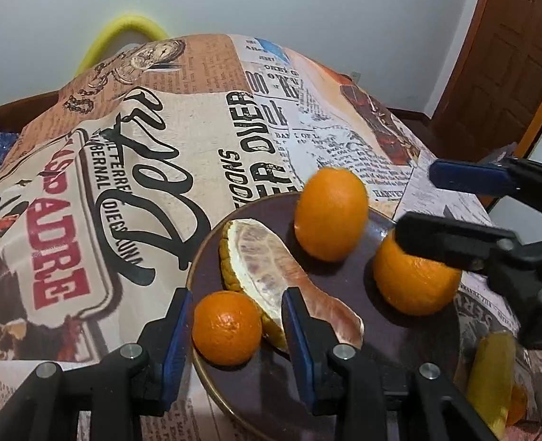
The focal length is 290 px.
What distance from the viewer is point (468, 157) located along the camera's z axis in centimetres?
173.4

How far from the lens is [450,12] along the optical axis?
136.4 cm

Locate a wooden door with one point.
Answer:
(524,24)

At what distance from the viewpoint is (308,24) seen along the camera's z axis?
4.073ft

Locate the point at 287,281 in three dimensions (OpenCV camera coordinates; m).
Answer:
(0.010, 0.035, 0.168)

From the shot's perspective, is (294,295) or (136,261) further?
(136,261)

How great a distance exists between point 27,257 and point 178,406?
142mm

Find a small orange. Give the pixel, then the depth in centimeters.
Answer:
[227, 328], 12.6 centimeters

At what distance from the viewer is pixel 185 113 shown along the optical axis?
0.328 m

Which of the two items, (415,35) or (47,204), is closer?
(47,204)

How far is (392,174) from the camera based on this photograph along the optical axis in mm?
332

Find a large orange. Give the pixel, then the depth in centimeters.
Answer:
(331, 212), 17.4 centimeters

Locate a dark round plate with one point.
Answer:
[286,407]

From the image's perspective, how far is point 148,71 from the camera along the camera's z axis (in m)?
0.354

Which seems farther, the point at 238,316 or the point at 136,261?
the point at 136,261

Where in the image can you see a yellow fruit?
(490, 372)

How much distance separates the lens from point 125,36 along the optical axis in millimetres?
947

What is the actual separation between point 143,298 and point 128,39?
1.264 metres

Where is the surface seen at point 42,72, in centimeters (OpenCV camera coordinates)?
(-98.7, -67.0, 87.1)

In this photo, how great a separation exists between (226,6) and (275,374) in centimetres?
138.2

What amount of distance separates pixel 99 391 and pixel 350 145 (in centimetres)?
36.1

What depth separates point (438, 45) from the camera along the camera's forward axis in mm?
1576
